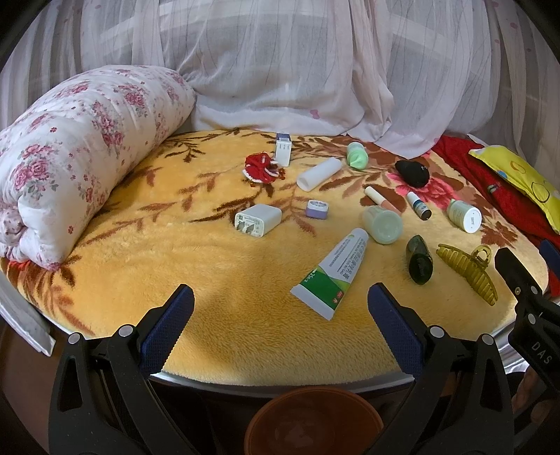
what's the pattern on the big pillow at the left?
It has pink and red flowers on a white background.
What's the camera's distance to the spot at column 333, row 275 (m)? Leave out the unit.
0.175
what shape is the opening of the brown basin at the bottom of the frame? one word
round
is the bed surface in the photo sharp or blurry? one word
sharp
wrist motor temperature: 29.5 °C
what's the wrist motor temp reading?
29.5 °C
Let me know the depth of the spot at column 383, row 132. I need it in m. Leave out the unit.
0.576
